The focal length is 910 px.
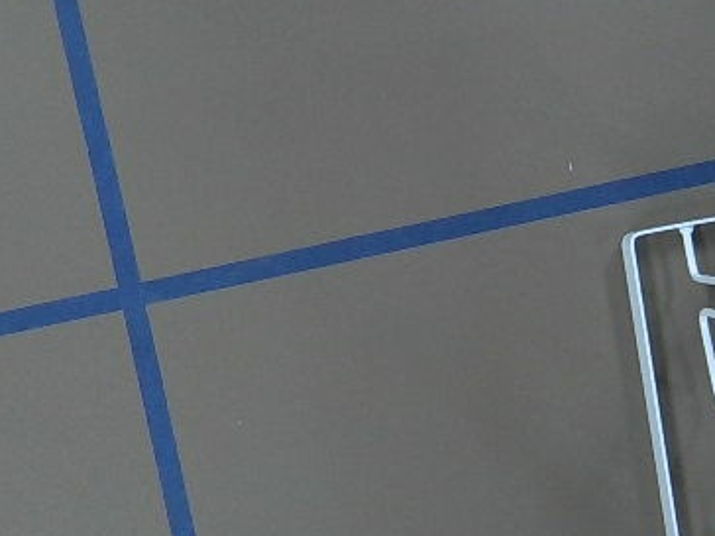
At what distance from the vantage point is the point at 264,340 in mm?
405

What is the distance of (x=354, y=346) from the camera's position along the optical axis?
0.404 m

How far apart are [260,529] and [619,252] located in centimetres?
20.1

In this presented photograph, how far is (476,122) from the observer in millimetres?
401

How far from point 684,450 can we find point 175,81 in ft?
0.914

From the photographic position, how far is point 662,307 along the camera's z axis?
399 mm

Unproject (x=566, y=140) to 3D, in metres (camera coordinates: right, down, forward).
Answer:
(0.093, -0.057, 0.400)

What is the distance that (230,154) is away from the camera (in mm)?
404

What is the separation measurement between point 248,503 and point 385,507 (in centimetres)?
6.0

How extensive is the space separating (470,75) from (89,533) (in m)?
0.261

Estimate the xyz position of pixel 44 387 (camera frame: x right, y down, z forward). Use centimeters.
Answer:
(-13.6, 5.2, 40.8)

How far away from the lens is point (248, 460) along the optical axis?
406mm

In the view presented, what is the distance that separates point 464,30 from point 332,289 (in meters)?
0.129

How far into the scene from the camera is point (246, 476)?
0.405m

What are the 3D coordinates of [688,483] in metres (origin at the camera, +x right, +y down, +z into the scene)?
(0.148, 0.097, 0.401)

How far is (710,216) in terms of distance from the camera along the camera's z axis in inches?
15.73

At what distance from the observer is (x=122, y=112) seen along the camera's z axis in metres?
0.405

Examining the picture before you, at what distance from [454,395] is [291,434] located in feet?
0.243
